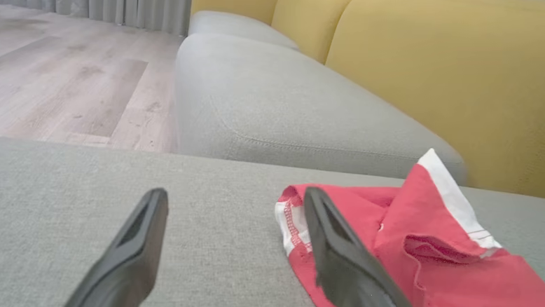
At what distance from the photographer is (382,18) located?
1.27 m

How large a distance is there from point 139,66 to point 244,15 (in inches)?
40.44

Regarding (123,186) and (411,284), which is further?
(123,186)

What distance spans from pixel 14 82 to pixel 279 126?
1372 mm

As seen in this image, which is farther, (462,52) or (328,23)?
(328,23)

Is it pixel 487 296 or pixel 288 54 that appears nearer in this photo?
pixel 487 296

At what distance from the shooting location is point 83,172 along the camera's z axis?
0.29 m

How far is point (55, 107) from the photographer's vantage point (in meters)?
1.24

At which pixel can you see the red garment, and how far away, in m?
(444,282), 0.210 m

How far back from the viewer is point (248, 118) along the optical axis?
24.51 inches

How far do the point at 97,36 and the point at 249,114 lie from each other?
7.915ft

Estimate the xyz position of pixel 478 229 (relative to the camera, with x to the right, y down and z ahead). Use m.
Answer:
(0.143, 0.054, 0.252)

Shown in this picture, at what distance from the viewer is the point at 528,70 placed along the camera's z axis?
0.73 meters

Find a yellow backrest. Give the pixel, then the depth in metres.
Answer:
(485, 73), 0.819 metres

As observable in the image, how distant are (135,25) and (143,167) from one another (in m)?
3.43

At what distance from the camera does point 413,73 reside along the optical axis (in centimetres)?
105.2

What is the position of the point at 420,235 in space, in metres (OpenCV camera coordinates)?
(0.084, 0.047, 0.203)

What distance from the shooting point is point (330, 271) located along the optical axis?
0.268 ft

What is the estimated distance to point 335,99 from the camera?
813mm
